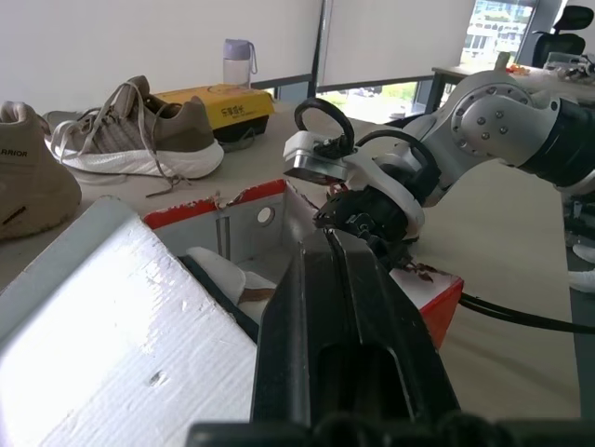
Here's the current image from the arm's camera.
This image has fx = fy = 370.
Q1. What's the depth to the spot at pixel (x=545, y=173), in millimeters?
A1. about 263 millimeters

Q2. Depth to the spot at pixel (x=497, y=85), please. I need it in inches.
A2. about 9.8 inches

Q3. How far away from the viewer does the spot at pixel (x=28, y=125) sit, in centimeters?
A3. about 31.6 centimeters

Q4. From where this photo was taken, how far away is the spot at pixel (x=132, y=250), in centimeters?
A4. about 21.8 centimeters

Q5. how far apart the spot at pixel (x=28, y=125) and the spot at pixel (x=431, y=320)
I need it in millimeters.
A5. about 360 millimeters

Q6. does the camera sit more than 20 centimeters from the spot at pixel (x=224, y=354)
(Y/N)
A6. N

